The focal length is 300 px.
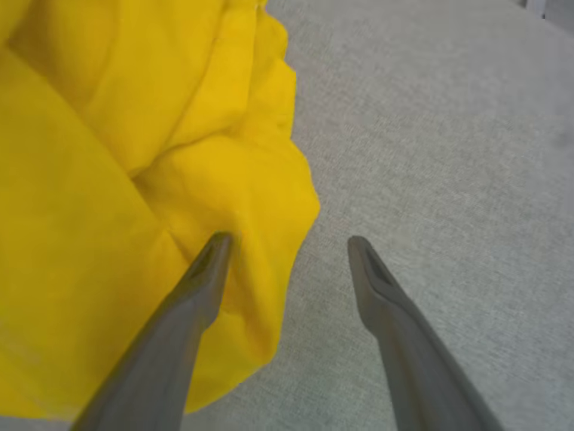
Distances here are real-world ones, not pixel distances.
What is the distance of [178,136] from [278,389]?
0.108 meters

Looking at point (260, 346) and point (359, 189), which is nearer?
point (260, 346)

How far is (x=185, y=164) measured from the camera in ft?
0.327

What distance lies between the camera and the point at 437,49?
0.566 ft

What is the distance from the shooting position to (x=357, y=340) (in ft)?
0.424

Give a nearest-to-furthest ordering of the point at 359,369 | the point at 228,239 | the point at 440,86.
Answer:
the point at 228,239, the point at 359,369, the point at 440,86

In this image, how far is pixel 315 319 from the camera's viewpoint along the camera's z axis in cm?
12.9

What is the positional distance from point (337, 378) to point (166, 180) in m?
0.106

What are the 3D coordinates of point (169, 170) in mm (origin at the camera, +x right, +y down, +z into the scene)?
(-41, -16, 101)

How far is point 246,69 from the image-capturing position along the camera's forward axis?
0.110 metres

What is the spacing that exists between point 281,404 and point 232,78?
0.131 meters

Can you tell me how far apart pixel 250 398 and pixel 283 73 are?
5.62 inches

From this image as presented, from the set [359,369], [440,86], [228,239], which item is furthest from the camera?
[440,86]

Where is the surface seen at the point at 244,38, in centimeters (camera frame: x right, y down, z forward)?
(-1.6, -6.8, 11.2)

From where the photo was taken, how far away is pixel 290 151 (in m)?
0.124

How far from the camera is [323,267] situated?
134 millimetres

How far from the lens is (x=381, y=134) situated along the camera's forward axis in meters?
0.152

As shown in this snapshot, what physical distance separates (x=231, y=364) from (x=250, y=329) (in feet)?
0.045

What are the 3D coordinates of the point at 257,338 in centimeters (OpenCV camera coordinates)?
(-1.0, 4.3, 10.3)

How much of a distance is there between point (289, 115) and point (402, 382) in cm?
11.0

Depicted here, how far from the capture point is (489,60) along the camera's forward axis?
0.177 metres

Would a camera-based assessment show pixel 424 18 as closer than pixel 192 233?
No

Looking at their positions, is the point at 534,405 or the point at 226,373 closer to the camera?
the point at 226,373
